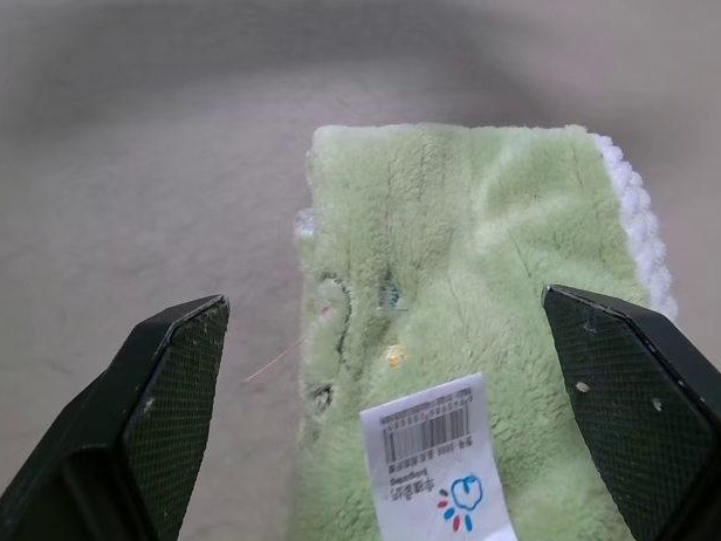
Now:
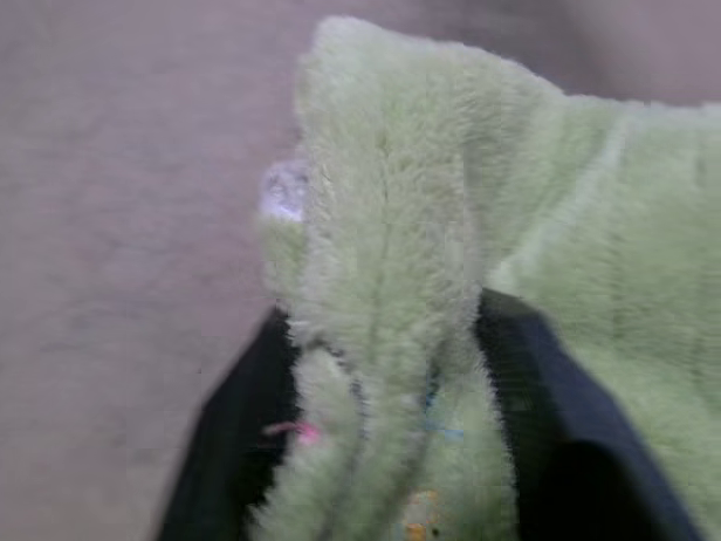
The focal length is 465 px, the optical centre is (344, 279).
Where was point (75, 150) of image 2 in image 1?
[197, 214]
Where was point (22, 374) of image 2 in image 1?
hidden
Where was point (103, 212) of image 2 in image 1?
[222, 247]
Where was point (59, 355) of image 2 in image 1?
hidden
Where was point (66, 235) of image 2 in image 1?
[202, 265]
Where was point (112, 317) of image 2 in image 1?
[243, 309]
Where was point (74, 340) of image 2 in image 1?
hidden
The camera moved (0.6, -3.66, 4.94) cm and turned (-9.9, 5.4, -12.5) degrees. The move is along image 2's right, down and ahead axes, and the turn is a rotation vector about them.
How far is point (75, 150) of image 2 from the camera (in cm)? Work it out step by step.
Same point in image 1: (197, 214)
Lens distortion: small
Corrected for the turn = (197, 214) rotated by (9.9, -5.4, 12.5) degrees = (168, 87)
Parallax in x = 168 - 75 = 93 px
Pixels from centre = 168 - 344 = -176 px
Depth = (focal length * move right - pixels from centre * move ahead) / parallax = (465 * 0.6 - (-176) * 4.94) / 93 = (279 - (-869.44)) / 93 = 1148.44 / 93 = 12.3 cm
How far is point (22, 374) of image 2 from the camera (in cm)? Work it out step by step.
Same point in image 1: hidden, so can't triangulate
Depth: about 10.3 cm
